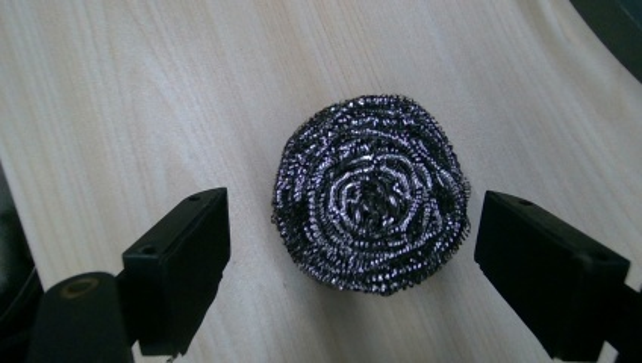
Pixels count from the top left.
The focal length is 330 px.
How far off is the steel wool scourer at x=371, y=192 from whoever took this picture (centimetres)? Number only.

8.8

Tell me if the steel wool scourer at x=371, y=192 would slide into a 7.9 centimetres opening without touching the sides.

Yep

